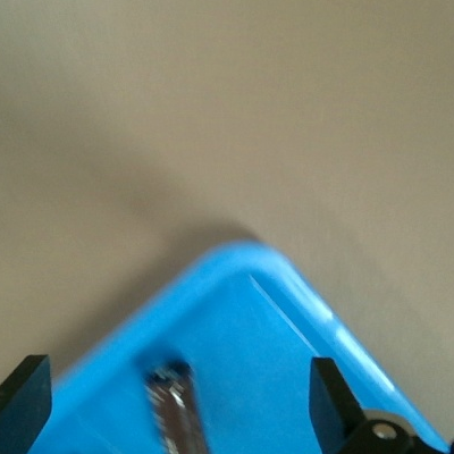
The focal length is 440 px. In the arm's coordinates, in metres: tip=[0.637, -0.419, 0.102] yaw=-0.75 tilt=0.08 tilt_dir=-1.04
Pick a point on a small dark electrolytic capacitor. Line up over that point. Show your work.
Small dark electrolytic capacitor: pixel (170, 385)
Spot straight below the gripper: (177, 312)
Gap right in the image ≈ -0.005 m
Gap up in the image ≈ -0.044 m
Image right, in the arm's axes = (cos(yaw), sin(yaw)) = (cos(-0.75), sin(-0.75)) = (0.732, -0.682)
Image up, in the arm's axes = (-sin(yaw), cos(yaw)) = (0.682, 0.732)
Move = gap right × image right + gap up × image up = -0.005 × (0.732, -0.682) + (-0.044) × (0.682, 0.732) = (-0.034, -0.029) m
Goal = tip + move = (0.637, -0.419) + (-0.034, -0.029) = (0.603, -0.448) m
Length of the move = √((-0.034)² + (-0.029)²) = 0.045 m
Lined up before moving (within 0.02 m)? 0.045 ≥ 0.02, so no
